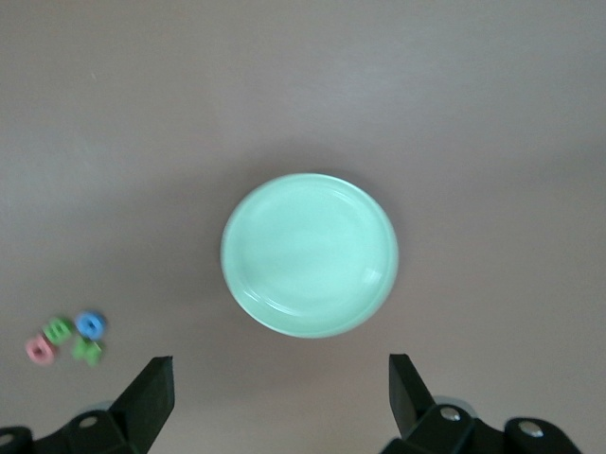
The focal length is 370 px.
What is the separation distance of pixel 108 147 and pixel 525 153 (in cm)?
47.6

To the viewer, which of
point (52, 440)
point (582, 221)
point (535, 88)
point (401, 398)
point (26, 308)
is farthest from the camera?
point (26, 308)

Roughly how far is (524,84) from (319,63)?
0.729 feet

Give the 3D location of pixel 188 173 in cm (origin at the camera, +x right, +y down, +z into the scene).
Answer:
(-13.5, -6.4, 42.4)

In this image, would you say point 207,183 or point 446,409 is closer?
point 446,409

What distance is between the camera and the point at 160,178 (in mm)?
426

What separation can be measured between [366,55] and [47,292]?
48.3cm

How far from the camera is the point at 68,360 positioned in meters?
0.491

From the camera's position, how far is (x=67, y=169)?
0.424 m

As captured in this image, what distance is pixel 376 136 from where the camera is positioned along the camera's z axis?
0.410 meters

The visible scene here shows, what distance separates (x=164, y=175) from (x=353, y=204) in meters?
0.223

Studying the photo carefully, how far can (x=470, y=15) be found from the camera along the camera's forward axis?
0.376 meters

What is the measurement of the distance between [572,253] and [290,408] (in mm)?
416

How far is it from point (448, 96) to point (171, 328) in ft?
1.434

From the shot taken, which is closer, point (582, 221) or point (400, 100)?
point (400, 100)

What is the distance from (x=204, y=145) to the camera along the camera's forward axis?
41.6 centimetres

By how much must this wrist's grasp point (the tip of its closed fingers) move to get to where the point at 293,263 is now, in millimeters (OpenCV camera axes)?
(-4, -17, 286)

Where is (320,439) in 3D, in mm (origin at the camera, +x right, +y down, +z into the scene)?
(22, 301, 519)

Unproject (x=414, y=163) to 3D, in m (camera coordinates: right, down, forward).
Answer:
(0.124, -0.075, 0.417)

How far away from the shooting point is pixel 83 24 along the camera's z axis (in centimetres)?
38.4

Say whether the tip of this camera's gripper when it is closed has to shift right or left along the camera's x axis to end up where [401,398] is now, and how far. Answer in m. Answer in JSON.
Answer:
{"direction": "right", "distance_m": 0.044}

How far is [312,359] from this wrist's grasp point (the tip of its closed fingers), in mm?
344

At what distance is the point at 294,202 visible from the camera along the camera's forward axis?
430mm

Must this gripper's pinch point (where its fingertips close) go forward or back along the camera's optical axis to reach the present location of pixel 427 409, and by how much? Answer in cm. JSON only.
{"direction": "back", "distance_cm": 5.2}

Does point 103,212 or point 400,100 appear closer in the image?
point 400,100

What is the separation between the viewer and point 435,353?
1.582 ft

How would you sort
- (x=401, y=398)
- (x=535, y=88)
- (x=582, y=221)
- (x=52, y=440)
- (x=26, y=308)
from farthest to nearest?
(x=26, y=308) > (x=582, y=221) > (x=535, y=88) > (x=401, y=398) > (x=52, y=440)
